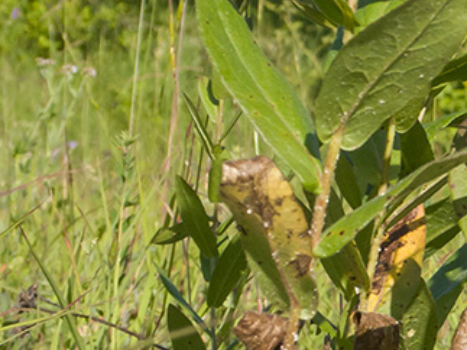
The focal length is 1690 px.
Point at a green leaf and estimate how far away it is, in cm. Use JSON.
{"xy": [255, 84], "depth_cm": 54.6}
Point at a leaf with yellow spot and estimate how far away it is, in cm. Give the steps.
Location: (272, 229)
Edges: (243, 159), (308, 311)
Span in the image = √((308 − 243)² + (311 − 159)²) = 165 px
Physical span ≈ 5.2 cm
Depth = focal length × physical span / span in the image = 1690 × 5.2 / 165 = 53.3 cm
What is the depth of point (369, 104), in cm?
53.2
